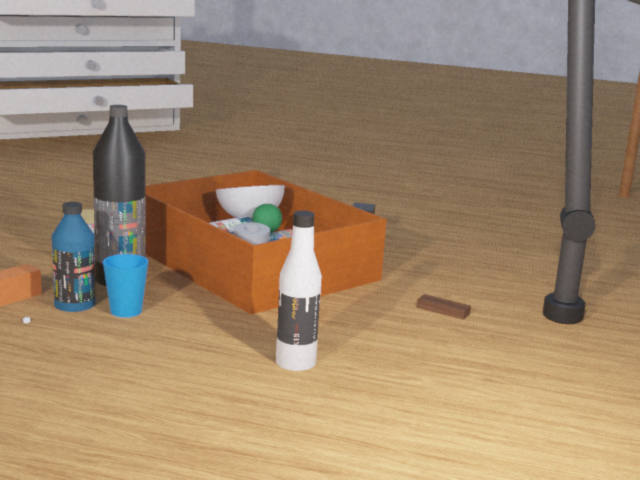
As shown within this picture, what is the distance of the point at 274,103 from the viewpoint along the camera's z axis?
338.5 cm

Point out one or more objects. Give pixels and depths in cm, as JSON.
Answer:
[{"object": "bowl", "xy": [248, 199], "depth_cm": 176.6}]

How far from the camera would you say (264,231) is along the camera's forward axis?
5.495 ft

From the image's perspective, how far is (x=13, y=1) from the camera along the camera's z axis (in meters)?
2.34

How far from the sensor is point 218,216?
192.7 centimetres

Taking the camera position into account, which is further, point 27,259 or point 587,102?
point 27,259

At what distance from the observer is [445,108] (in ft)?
11.47

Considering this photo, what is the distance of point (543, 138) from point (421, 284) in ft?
5.00

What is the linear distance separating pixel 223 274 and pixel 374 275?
29.5 cm

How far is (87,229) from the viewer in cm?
148.2

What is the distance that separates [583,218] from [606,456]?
46.7 cm

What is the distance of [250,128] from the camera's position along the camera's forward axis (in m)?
2.94

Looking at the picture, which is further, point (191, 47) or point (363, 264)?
point (191, 47)

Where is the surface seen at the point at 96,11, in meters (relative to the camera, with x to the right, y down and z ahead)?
(-0.595, -0.608, 2.450)

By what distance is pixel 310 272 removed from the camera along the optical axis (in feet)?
4.29

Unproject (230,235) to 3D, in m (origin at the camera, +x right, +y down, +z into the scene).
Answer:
(-0.149, -0.008, 1.538)

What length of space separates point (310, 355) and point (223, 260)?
29.8 cm

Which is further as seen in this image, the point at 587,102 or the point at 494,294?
the point at 494,294
